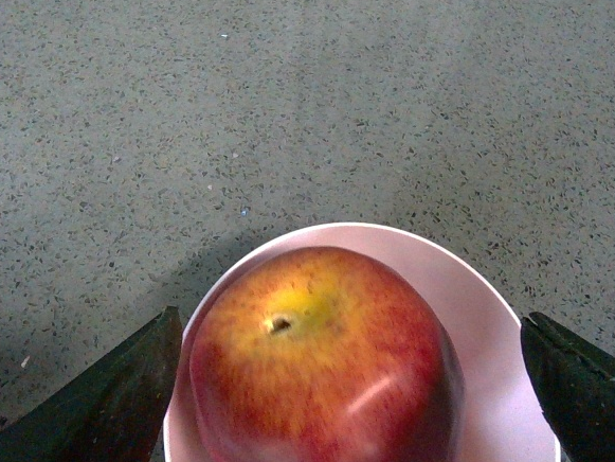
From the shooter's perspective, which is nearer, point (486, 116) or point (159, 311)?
point (159, 311)

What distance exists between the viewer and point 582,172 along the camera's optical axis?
0.228 meters

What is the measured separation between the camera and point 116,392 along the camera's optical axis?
74mm

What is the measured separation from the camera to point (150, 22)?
263mm

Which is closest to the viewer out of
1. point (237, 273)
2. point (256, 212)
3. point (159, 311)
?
point (237, 273)

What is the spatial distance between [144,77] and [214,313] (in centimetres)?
18.5

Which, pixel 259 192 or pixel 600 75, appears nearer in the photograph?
pixel 259 192

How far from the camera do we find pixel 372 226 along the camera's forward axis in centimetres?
13.1

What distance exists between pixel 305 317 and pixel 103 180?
15.3 centimetres

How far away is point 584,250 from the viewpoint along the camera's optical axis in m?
0.203

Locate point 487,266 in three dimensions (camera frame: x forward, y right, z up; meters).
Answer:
(0.196, 0.084, -0.017)

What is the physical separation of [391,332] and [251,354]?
1.24 inches

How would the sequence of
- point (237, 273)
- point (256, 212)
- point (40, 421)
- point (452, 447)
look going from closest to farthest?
1. point (40, 421)
2. point (452, 447)
3. point (237, 273)
4. point (256, 212)

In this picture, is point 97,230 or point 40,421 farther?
point 97,230

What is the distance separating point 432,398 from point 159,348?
60 millimetres

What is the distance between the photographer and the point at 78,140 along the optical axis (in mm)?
215

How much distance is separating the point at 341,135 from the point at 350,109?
0.066ft

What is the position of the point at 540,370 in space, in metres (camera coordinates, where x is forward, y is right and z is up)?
(0.092, 0.052, -0.031)

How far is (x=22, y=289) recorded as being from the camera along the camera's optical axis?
0.175m

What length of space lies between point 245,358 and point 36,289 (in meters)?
0.129

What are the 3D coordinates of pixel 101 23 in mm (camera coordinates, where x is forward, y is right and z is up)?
(260, -127, 128)

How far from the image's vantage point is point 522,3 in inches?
11.81

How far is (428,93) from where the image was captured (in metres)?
0.248
